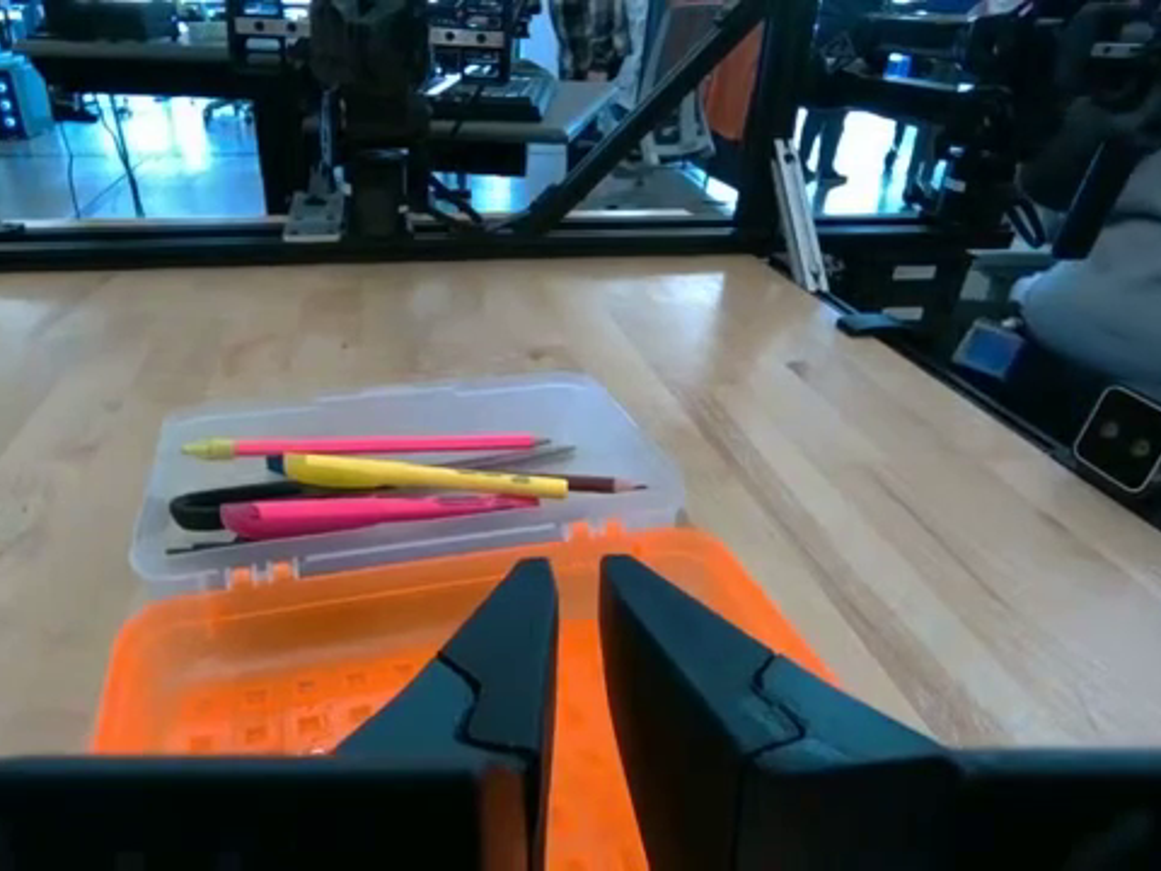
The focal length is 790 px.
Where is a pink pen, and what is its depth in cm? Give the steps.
Location: (279, 518)
Endpoints: (224, 523), (522, 496)
Size in pixels = √((522 − 224)² + (523 − 496)²) = 299 px
Actual size ≈ 12.9 cm
Depth = focal length × actual size ÷ size in pixels = 790 × 12.9 ÷ 299 = 34.1 cm
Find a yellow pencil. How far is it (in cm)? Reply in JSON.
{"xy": [349, 473], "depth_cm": 36.6}
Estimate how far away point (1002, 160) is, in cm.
76.0
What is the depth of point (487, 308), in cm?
62.0
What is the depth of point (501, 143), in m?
1.016
